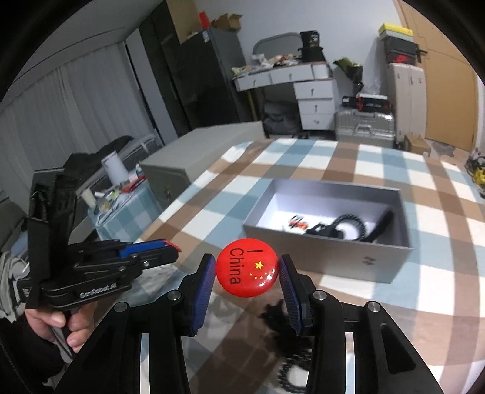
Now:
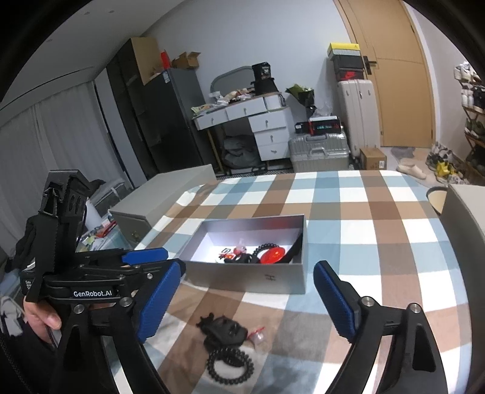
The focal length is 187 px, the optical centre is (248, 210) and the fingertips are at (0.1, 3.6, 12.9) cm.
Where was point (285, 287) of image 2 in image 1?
[375, 273]
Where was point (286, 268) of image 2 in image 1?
[393, 251]
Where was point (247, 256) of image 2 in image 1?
[331, 229]
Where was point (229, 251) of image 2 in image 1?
[300, 219]
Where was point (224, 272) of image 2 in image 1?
[307, 247]
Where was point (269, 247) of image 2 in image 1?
[350, 221]
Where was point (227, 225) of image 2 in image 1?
[299, 187]
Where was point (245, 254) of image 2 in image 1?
[326, 226]
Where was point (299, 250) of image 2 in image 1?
[385, 230]
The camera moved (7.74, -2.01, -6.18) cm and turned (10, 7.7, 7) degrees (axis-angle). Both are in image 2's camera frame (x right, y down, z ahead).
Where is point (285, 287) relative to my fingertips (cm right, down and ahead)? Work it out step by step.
In image 1: (375, 273)
Lens distortion: too large to triangulate
Estimated depth ~ 22.4 cm
Right of the camera ~ 4.8 cm
Down from the camera ~ 9.9 cm
From the fingertips = (right, down, depth) - fingertips = (4.8, 9.9, 22.4) - (0.1, 3.6, 12.9) = (4.7, 6.3, 9.5) cm
Between the fingers? no
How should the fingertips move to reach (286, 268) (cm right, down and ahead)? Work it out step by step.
In image 1: (393, 251)
Lens distortion: too large to triangulate
Estimated depth ~ 20.3 cm
Right of the camera ~ 4.4 cm
Down from the camera ~ 6.6 cm
From the fingertips = (right, down, depth) - fingertips = (4.4, 6.6, 20.3) - (0.1, 3.6, 12.9) = (4.3, 3.0, 7.4) cm
Between the fingers? no
